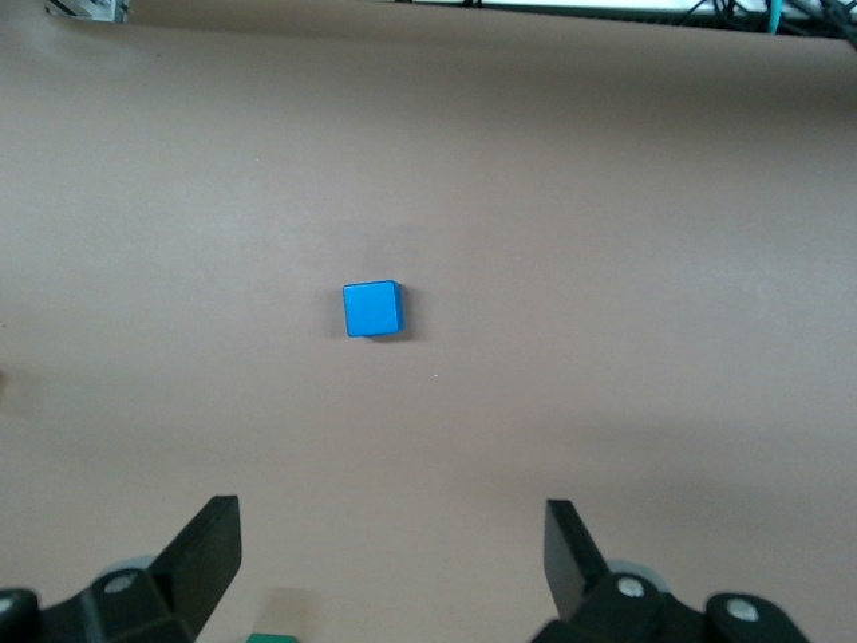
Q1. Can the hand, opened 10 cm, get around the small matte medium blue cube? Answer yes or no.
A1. yes

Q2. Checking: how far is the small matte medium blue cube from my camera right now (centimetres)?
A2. 49.1 cm

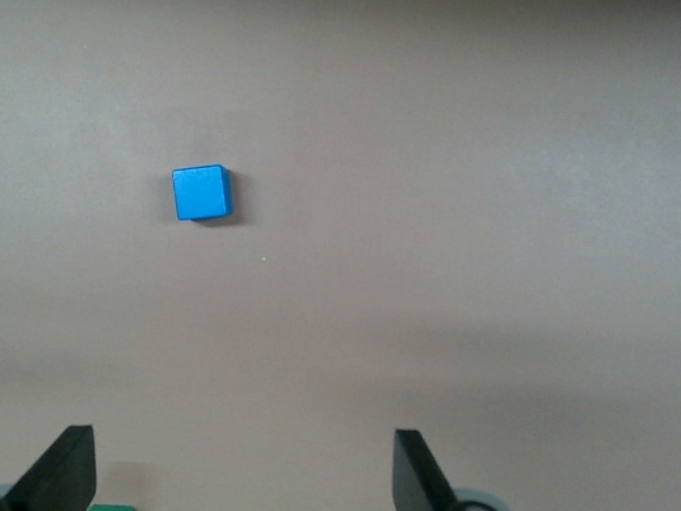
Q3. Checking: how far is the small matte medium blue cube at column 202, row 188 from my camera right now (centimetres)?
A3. 49.5 cm

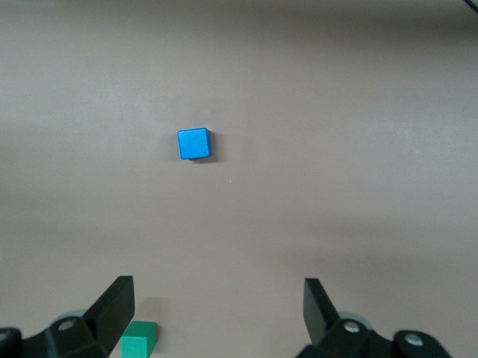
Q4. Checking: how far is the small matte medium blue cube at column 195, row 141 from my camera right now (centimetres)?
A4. 49.4 cm

